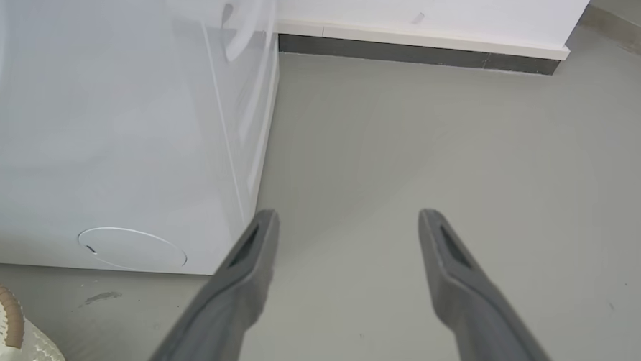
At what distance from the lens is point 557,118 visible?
2.473ft

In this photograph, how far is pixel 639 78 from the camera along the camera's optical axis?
887mm

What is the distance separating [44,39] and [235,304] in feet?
0.729

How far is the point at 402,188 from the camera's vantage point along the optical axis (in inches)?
23.97

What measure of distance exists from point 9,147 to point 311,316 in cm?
35.3

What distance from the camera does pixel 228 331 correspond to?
0.243ft

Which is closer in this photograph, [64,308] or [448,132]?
[64,308]

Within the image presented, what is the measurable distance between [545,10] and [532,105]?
0.665 feet

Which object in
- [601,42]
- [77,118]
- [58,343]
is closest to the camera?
[77,118]

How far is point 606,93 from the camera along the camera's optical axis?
32.54 inches

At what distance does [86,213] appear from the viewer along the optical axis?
35.4 cm

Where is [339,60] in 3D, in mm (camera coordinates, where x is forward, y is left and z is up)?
(861, -46, 286)

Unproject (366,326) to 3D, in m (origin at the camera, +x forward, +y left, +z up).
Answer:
(0.451, -0.060, -0.191)

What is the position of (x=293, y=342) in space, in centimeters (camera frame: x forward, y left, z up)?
(43.4, 3.4, -20.3)

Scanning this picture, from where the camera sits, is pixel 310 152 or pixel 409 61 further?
pixel 409 61

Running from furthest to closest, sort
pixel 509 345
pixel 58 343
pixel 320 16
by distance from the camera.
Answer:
pixel 320 16
pixel 58 343
pixel 509 345

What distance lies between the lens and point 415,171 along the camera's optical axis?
0.635 meters

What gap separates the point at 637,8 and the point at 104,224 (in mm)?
1519

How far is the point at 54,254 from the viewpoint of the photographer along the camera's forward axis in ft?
1.394

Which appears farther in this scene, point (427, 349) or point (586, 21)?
point (586, 21)

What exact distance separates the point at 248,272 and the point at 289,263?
17.07 inches

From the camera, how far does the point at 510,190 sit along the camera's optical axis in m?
0.611

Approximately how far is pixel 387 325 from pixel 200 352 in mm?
430
